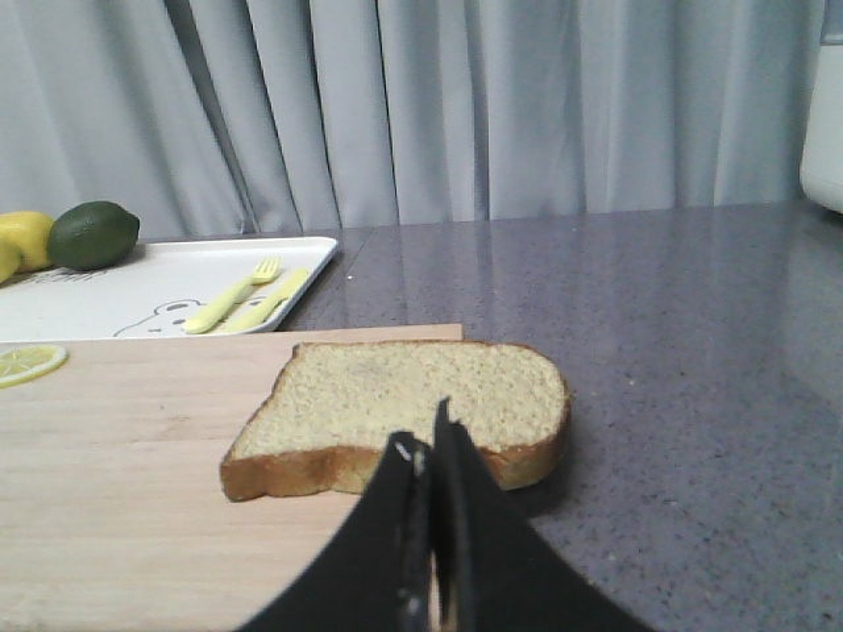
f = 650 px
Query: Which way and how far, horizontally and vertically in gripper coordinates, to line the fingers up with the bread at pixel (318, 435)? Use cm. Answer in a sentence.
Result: Go 5 cm left and 8 cm down.
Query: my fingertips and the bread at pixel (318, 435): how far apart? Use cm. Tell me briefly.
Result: My estimate: 16 cm.
